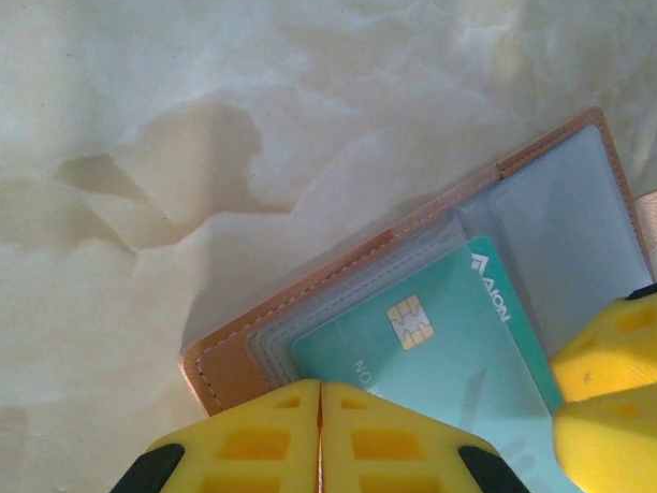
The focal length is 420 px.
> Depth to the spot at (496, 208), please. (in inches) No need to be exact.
5
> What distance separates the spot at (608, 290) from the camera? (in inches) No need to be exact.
6
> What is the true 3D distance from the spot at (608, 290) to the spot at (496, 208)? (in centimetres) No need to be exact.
6
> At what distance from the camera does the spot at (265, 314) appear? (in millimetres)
95
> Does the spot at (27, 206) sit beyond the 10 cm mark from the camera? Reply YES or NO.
NO.
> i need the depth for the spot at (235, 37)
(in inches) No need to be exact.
4
